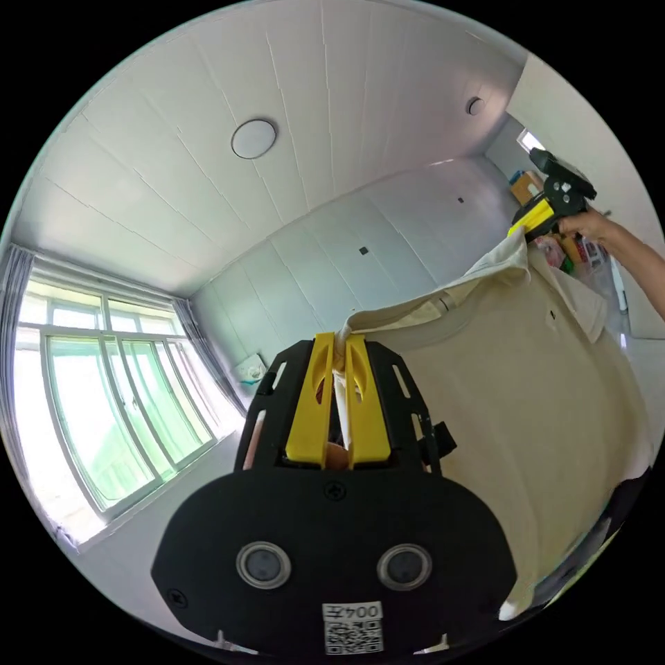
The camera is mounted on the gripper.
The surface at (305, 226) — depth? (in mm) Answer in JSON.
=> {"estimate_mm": 2591}
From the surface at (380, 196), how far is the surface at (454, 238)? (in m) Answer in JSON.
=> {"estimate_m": 1.294}
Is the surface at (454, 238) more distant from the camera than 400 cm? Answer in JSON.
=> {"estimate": false}
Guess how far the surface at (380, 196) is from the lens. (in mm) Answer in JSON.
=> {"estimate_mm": 2509}
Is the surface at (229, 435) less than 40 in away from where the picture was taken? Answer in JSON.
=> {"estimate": false}
